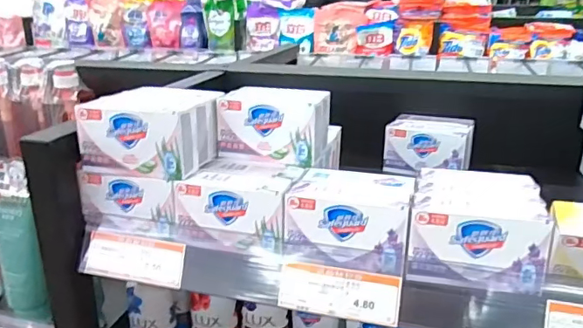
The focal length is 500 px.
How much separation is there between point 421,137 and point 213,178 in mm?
311

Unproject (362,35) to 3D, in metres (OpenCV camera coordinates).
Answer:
(0.330, -0.598, 2.322)

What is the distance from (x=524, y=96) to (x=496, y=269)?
1.594 feet

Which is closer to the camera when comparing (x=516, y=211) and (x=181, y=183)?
(x=516, y=211)

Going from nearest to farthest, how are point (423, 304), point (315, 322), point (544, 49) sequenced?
point (315, 322)
point (423, 304)
point (544, 49)

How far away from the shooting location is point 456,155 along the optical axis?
61.2cm

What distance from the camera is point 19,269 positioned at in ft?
1.735

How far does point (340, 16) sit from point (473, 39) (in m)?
0.616

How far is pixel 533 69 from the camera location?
1034 millimetres

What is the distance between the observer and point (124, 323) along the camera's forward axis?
1.836ft

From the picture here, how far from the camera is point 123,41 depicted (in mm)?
2673

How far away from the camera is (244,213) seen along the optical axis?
416 millimetres

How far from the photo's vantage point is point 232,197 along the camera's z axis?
0.415m

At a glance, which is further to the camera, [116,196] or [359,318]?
[116,196]

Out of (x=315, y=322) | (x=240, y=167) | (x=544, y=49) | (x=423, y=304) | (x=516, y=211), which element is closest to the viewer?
(x=516, y=211)

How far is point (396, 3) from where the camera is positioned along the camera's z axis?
2.470m

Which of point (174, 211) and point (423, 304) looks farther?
point (423, 304)

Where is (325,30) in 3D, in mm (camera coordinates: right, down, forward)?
(166, -649, 2417)

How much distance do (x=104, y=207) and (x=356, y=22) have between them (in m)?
2.117

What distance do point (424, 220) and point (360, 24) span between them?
6.960ft

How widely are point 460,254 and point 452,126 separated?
0.964 ft

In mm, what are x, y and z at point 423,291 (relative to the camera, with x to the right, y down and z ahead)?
(164, 158, 617)

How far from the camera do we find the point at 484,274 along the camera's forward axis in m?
0.376
